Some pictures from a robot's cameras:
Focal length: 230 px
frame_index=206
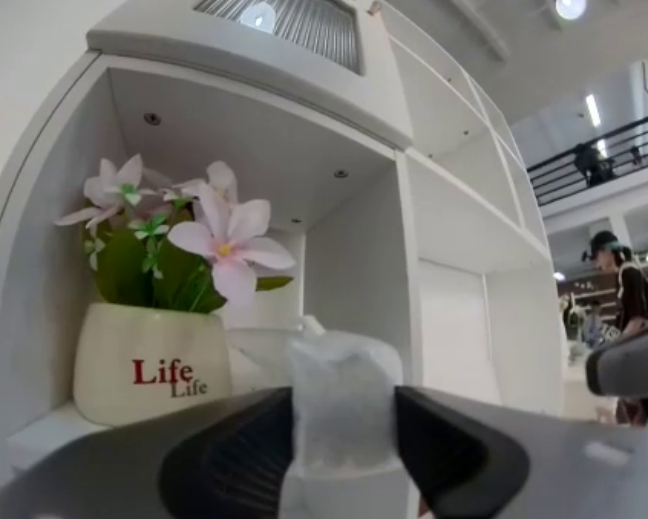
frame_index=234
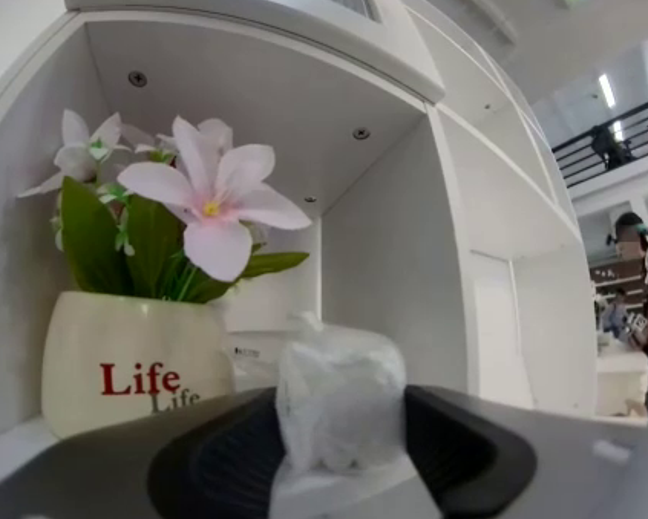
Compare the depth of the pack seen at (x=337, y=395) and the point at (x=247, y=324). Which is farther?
The point at (x=247, y=324).
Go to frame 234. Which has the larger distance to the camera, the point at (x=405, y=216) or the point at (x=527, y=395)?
The point at (x=527, y=395).
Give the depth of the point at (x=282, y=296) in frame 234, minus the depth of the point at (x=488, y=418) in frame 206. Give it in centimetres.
26.0 centimetres.
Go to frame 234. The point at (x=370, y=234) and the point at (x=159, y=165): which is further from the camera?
The point at (x=370, y=234).
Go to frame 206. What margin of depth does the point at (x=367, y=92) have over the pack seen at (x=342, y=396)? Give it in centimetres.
10.9 centimetres.
